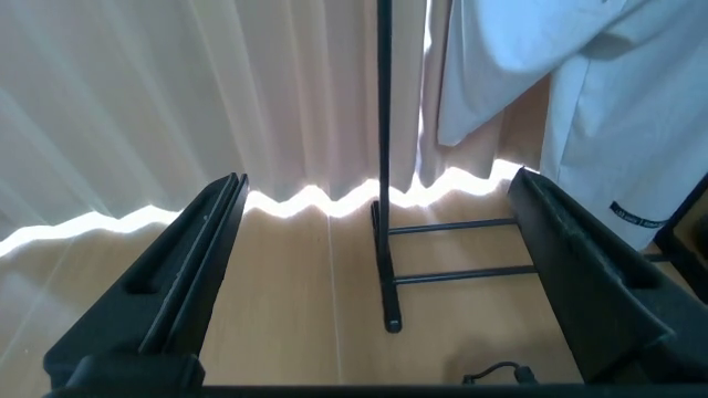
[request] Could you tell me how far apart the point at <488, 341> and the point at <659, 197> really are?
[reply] The distance from the point at <488, 341> to the point at <659, 197> is 45.3 cm.
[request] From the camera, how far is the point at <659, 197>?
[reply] The point at <659, 197> sits 57.2 cm from the camera.
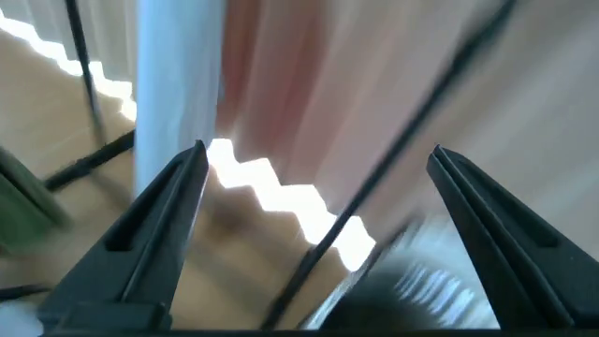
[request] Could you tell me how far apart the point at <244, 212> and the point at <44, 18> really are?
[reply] The distance from the point at <244, 212> to the point at <44, 18> is 91.1 cm.
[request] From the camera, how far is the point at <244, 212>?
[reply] The point at <244, 212> sits 95.7 cm from the camera.
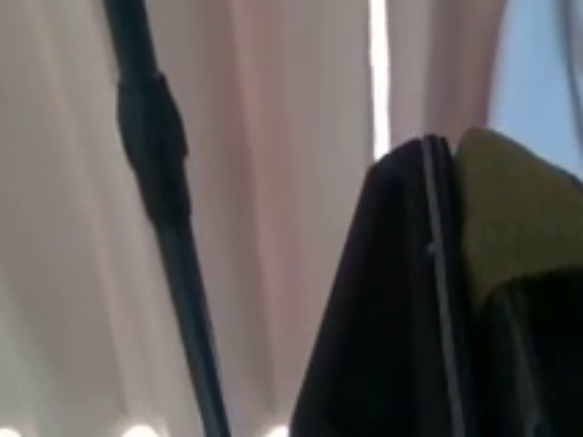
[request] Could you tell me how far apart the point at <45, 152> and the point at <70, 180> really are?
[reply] The distance from the point at <45, 152> to the point at <70, 180> is 4.3 cm.
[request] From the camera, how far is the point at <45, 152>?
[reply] The point at <45, 152> sits 86.1 cm from the camera.
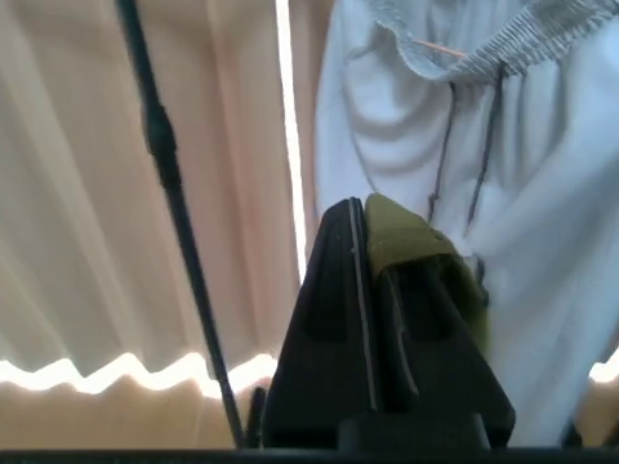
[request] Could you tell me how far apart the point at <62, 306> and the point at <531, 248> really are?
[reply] The distance from the point at <62, 306> to the point at <531, 248> is 103.2 cm.
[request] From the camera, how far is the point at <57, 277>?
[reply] The point at <57, 277> sits 97.7 cm from the camera.
